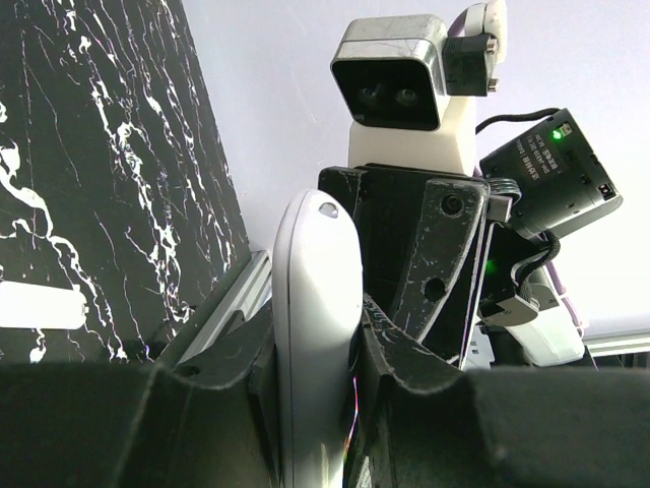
Give me the range from the camera to the surface at (464,280). Tell me briefly. Answer: Depth: 6.3in.
what is distance of the surface at (272,55) to the camera
Tell me briefly. Answer: 25.4in.
Which one is more in the foreground, the surface at (252,365) or the surface at (503,292)? Tell me briefly. Answer: The surface at (252,365), by the look of it.
How far is the surface at (272,55) away from the surface at (254,180)? Tell me briefly. Answer: Roughly 8.3in in a straight line.
The surface at (254,180) is how far from the camera? Tell me briefly. Answer: 28.3in, roughly.
